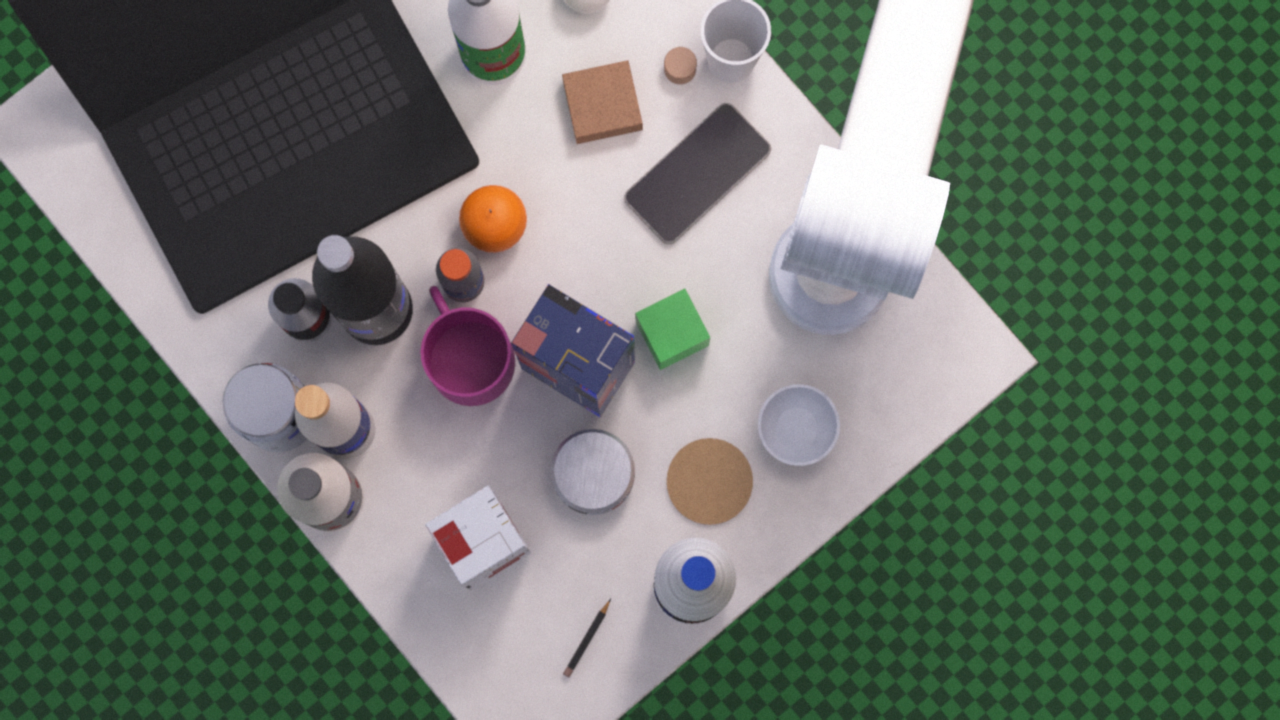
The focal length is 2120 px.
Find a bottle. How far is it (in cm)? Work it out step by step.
Pixel: (334, 420)
Endpoints: (311, 441), (354, 398)
Size in the image = √((354 − 311)² + (441 − 398)²) = 61 px
Physical size ≈ 5.8 cm
Depth = focal length × physical size / size in the image = 2120 × 5.8 / 61 = 201.6 cm
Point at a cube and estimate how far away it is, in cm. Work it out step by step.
Pixel: (672, 329)
Endpoints: (658, 301), (686, 356)
Size in the image = √((686 − 658)² + (356 − 301)²) = 62 px
Physical size ≈ 6.3 cm
Depth = focal length × physical size / size in the image = 2120 × 6.3 / 62 = 215.4 cm
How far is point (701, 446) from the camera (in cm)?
216.7
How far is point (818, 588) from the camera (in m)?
2.968
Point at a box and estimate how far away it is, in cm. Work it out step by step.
Pixel: (602, 102)
Endpoints: (595, 67), (610, 136)
Size in the image = √((610 − 595)² + (136 − 67)²) = 71 px
Physical size ≈ 7.4 cm
Depth = focal length × physical size / size in the image = 2120 × 7.4 / 71 = 221.0 cm
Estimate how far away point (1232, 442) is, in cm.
299.7
